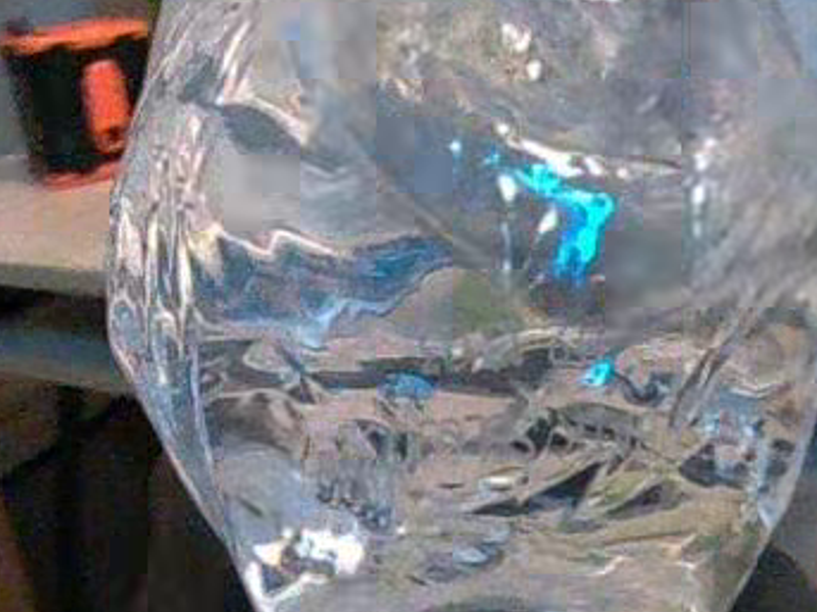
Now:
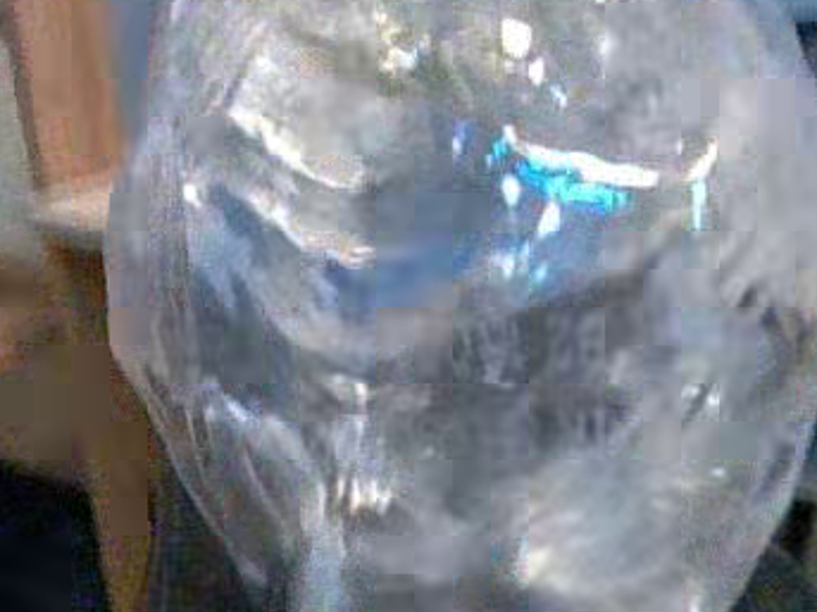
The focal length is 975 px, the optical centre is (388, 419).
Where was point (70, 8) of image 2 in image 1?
out of view
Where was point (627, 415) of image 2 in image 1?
moved
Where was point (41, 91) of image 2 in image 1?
out of view
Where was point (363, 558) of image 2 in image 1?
moved
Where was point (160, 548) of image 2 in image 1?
on the gripper
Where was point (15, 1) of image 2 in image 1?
out of view
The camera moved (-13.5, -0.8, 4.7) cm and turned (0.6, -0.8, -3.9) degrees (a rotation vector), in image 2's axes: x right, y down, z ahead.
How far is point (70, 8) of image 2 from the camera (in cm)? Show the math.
Same point in image 1: out of view, so can't triangulate
Depth by eye ≈ 51.8 cm
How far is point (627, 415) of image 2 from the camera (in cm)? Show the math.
Same point in image 1: it moved, so can't triangulate
Depth by eye ≈ 6.7 cm
